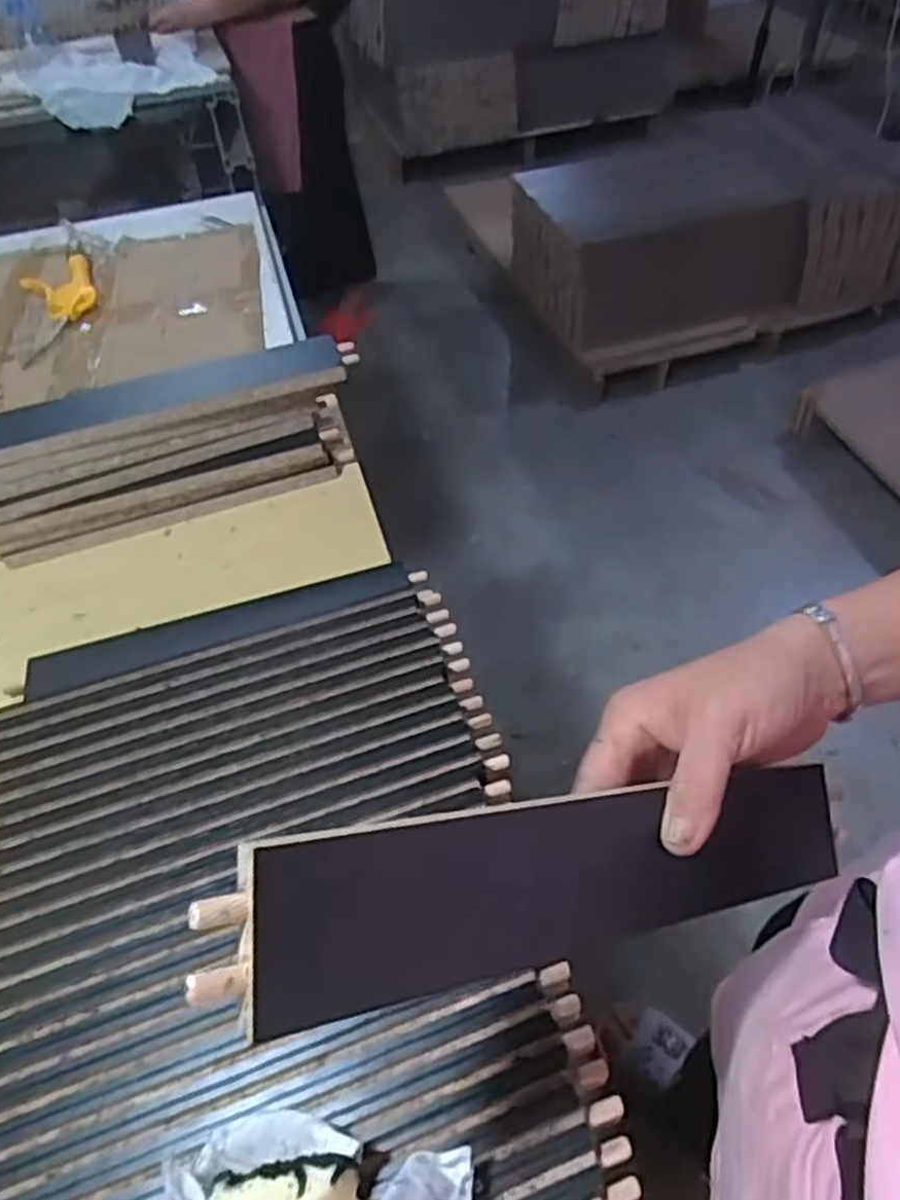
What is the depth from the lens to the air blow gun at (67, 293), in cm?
99.4
